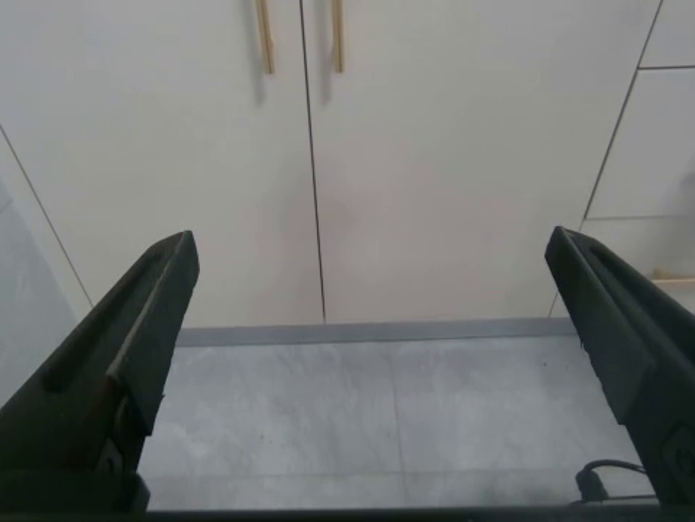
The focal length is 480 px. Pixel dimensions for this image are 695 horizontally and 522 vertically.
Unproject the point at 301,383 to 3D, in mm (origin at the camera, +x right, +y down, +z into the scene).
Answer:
(-90, 243, 930)

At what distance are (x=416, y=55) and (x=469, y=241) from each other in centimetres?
32.0

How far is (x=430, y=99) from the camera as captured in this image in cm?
61.2

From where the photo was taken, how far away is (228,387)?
92.3cm

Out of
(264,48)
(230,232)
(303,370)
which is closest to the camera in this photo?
(264,48)

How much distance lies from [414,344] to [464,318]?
13.7 centimetres

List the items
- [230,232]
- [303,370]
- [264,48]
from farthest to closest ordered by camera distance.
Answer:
[303,370] → [230,232] → [264,48]

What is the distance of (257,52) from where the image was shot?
56.2cm

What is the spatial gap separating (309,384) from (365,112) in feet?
1.79

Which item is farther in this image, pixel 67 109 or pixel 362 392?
pixel 362 392

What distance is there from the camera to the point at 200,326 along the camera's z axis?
88.2 cm

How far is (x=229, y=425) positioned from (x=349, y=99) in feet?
2.02

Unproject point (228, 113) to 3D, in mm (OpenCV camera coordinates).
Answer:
(-155, -192, 610)

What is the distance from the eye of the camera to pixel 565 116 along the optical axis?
637 millimetres

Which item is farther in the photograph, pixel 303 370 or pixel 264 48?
pixel 303 370

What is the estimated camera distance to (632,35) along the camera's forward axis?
0.57 meters

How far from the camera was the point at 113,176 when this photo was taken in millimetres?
662

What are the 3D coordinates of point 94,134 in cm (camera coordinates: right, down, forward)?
(-33.6, -16.9, 61.8)

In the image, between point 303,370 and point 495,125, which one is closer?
point 495,125

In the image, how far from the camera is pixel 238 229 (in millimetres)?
737

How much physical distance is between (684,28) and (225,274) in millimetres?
725

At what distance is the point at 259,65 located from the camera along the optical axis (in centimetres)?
57.2

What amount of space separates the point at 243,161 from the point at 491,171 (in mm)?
357
